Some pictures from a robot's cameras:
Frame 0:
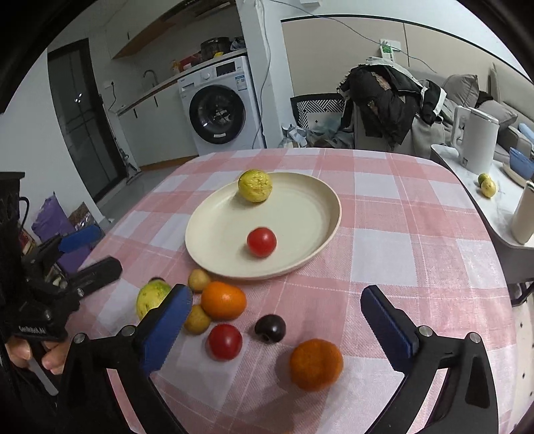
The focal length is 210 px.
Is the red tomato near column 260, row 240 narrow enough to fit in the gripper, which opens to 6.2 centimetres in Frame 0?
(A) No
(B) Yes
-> B
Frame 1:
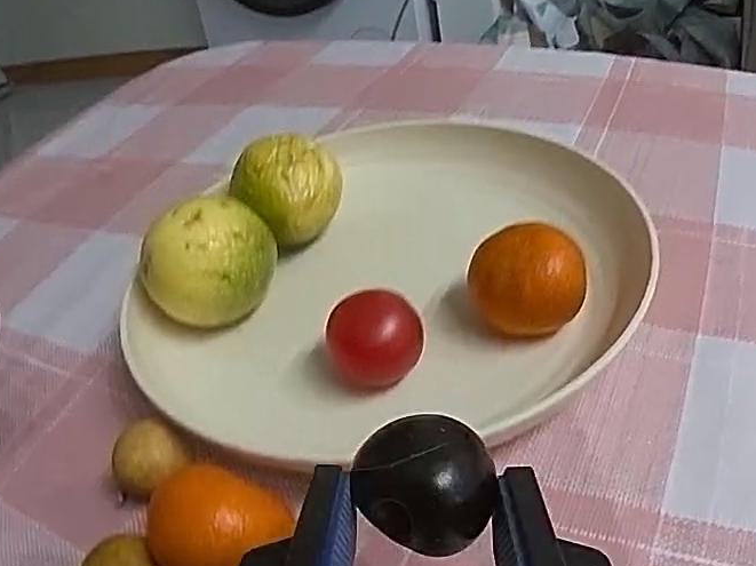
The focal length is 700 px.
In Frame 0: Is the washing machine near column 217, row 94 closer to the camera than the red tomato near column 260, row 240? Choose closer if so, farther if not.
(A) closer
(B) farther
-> B
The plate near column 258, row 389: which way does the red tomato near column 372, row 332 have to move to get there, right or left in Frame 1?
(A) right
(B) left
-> B
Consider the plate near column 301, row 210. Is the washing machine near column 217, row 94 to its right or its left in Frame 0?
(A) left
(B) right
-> A
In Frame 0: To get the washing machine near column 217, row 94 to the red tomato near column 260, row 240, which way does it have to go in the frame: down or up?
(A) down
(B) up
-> A
